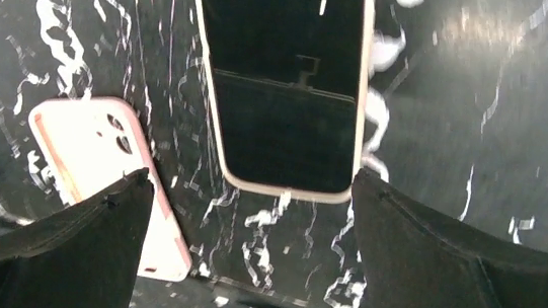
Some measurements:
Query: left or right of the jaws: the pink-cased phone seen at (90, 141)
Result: left
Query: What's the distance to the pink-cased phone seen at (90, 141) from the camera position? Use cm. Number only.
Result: 26.0
